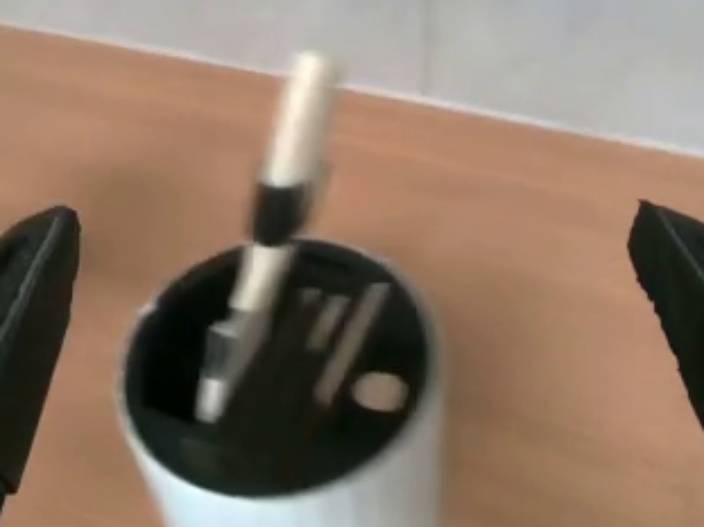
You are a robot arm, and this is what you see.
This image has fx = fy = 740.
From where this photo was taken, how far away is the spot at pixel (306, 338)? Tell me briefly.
Estimated at 0.324 m.
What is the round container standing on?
a flat brown surface, like a tabletop
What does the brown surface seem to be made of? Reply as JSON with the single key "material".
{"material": "wood"}
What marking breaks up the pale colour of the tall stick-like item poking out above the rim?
a black band
